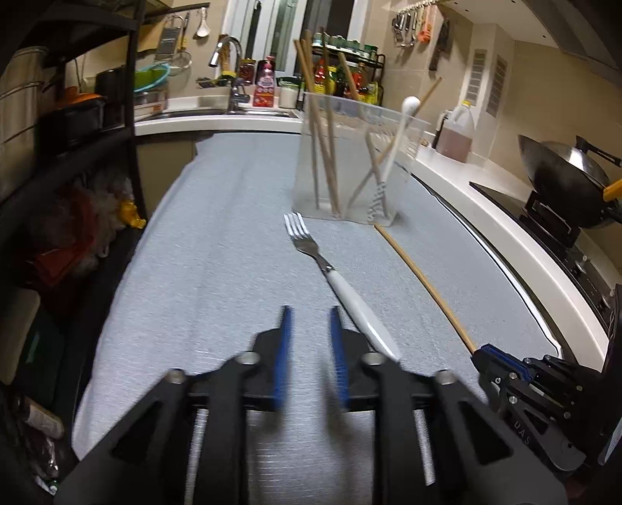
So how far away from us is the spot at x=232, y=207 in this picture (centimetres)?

29.5 cm

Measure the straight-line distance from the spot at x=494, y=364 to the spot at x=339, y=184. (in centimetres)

25.4 cm

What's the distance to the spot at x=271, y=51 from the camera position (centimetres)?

95.9 cm

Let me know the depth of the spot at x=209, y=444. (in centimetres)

4.0 cm

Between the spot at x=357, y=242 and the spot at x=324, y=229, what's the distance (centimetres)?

4.3 cm

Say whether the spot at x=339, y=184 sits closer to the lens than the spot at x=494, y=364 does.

no

